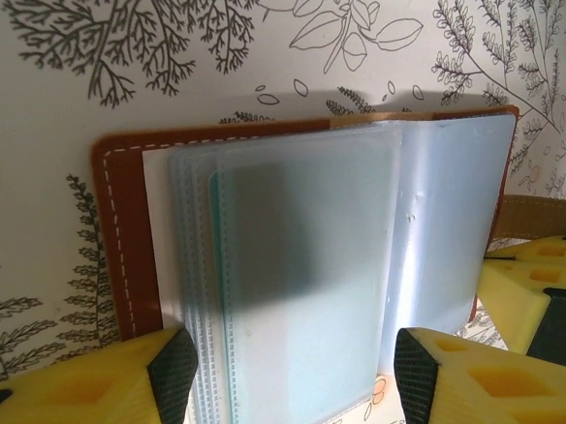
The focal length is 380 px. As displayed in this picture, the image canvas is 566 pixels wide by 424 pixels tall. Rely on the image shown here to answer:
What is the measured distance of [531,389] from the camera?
6.4cm

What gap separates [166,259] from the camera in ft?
0.278

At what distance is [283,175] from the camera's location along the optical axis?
89 mm

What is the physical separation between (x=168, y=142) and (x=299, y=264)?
0.045m

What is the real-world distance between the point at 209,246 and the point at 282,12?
5.8 centimetres

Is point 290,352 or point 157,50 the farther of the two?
point 290,352

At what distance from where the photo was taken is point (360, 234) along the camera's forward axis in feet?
0.359

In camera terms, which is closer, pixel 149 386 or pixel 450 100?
pixel 149 386

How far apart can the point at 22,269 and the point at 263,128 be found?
0.197ft

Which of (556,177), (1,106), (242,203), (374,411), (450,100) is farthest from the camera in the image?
(556,177)

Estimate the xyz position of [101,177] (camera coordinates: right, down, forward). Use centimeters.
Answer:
(-3.7, -0.7, 7.6)

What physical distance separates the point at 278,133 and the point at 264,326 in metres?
0.050

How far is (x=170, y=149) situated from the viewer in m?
0.079

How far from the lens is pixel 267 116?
95 mm

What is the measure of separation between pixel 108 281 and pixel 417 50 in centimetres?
11.1

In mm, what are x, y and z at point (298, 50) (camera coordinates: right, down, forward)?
(4, -41, 95)

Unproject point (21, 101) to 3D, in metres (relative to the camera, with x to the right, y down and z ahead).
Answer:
(-0.047, -0.020, 0.067)

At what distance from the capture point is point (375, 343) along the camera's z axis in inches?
5.08

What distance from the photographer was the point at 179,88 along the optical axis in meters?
0.082

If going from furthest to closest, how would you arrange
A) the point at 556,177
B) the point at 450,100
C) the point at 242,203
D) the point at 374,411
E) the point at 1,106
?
the point at 556,177, the point at 374,411, the point at 450,100, the point at 242,203, the point at 1,106

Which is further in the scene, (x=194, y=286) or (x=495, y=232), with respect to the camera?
(x=495, y=232)

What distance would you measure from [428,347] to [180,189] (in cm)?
6.1

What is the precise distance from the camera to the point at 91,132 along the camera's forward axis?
7.5cm
